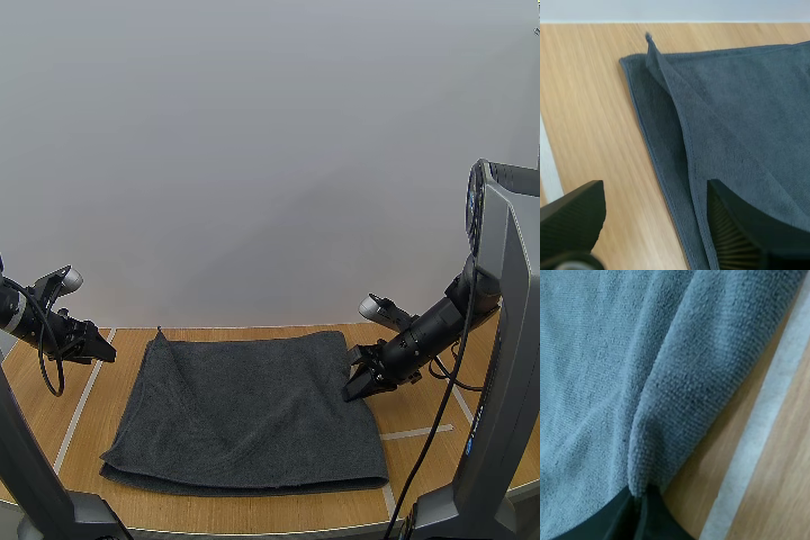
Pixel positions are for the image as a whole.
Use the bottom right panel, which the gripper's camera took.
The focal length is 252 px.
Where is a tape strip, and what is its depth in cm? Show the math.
Position in the image: (765, 419)
Edge pixels: (755, 402), (778, 412)
Size in pixels = √((778 - 755)² + (412 - 402)²) = 25 px
True size ≈ 1.1 cm
Distance = focal length × true size / size in pixels = 252 × 1.1 / 25 = 11.1 cm
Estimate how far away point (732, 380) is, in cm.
11.2
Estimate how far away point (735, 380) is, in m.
0.112
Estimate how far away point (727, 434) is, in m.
0.124
